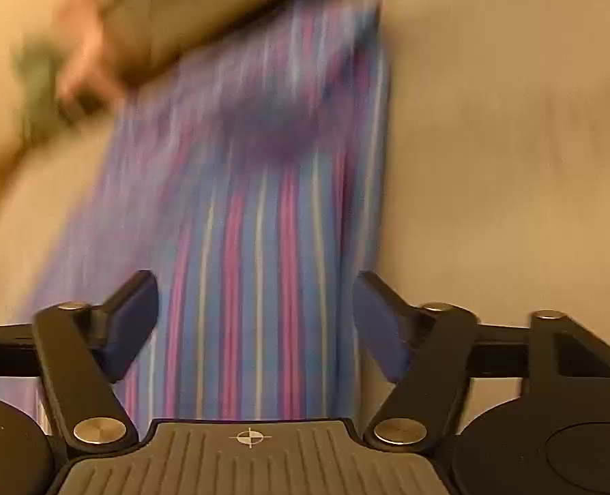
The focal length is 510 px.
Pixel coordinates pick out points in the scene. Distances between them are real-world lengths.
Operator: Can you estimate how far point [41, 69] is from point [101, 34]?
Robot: around 0.487m
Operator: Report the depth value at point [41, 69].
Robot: around 2.328m
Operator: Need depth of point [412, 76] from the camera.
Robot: around 0.314m
